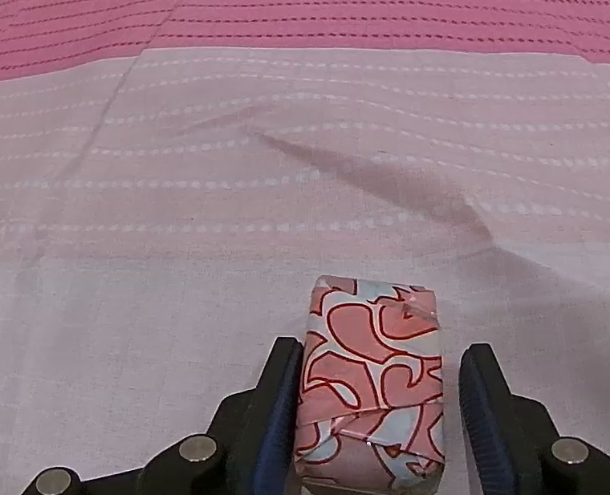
Query: Quick sanity check: the surface at (126, 450) more than 2.2 inches out from the camera? Reply YES or NO.
Result: YES
Query: What's the depth to the surface at (358, 340) (inches)? Tell me briefly.
Result: Depth: 4.2 inches.
Query: Guess how far the surface at (322, 107) is from the lens. Give it in inches. Tell me briefly.
Result: Depth: 7.7 inches.
Query: Is the surface at (101, 269) at less than 11 inches from the camera? Reply YES or NO.
Result: YES
Query: The surface at (567, 474) — depth (inches)? Tell me briefly.
Result: Estimated at 2.6 inches.
